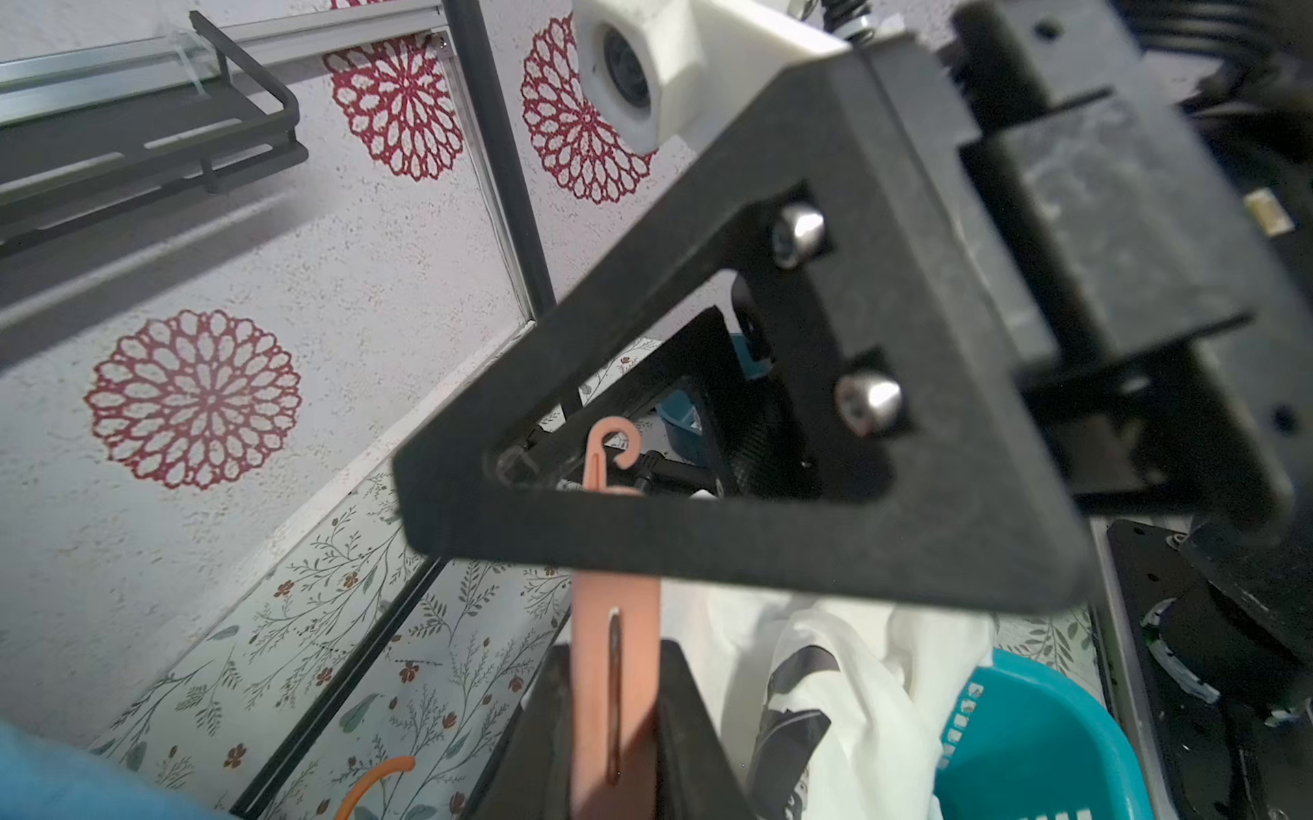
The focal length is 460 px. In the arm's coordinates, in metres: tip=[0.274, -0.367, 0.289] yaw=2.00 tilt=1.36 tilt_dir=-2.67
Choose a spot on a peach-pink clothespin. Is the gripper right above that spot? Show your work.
Peach-pink clothespin: pixel (631, 641)
Spot straight below the gripper: (625, 665)
Offset right in the image ≈ 0.006 m
Offset up in the image ≈ -0.007 m (measured in the arm's xy plane; from this camera angle, the point appears above the landing spot)
Image right, in the arm's axes = (cos(yaw), sin(yaw)) = (cos(2.00), sin(2.00)) = (-0.416, 0.909)
Image up, in the arm's axes = (-sin(yaw), cos(yaw)) = (-0.909, -0.416)
Move = offset right × image right + offset up × image up = 0.006 × (-0.416, 0.909) + (-0.007) × (-0.909, -0.416) = (0.004, 0.008) m
New position = tip + move = (0.274, -0.367) + (0.004, 0.008) = (0.278, -0.359) m
Length of the move = √(0.004² + 0.008²) = 0.009 m
Lined up (within 0.02 m)? 0.009 < 0.02, so yes
